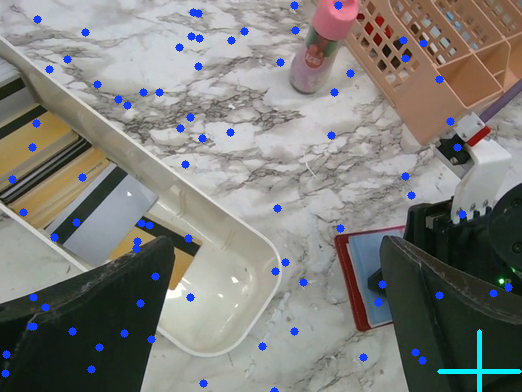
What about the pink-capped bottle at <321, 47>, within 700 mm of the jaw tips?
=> yes
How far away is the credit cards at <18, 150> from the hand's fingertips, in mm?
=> Distance is 299 mm.
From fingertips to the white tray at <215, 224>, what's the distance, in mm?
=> That's about 193 mm.
